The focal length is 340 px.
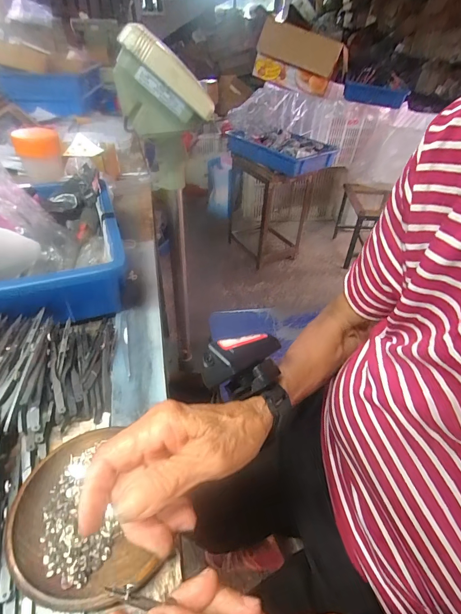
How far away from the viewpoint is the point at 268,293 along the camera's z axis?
150.9cm

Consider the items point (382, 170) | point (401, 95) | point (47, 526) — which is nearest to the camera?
point (47, 526)

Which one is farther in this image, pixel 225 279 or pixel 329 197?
pixel 329 197

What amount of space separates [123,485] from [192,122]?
53.2 cm

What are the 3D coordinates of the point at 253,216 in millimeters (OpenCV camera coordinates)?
(132, -528, 1971)

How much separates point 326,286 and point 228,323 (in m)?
0.618

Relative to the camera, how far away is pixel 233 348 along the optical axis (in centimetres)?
25.1

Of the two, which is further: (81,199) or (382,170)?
(382,170)

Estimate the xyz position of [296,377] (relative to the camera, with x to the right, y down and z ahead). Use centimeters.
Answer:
(5.8, 6.2, 29.6)

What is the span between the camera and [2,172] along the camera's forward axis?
38.4 centimetres

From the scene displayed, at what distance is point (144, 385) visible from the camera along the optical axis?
1.089ft

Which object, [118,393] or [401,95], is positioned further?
[401,95]

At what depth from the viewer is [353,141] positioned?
5.431ft

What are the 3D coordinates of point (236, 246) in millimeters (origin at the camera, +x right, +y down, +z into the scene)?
(33, -313, 1756)

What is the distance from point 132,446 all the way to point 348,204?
1808 millimetres

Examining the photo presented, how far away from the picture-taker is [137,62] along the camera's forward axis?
1.530ft

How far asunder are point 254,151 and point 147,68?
3.355ft

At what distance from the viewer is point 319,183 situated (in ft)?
5.858

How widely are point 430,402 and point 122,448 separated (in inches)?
7.92

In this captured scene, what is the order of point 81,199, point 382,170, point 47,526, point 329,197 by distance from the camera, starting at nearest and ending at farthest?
point 47,526 → point 81,199 → point 382,170 → point 329,197

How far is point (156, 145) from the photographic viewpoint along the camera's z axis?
2.089 feet

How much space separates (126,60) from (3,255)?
0.320 meters

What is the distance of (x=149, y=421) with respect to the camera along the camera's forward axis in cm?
20.7
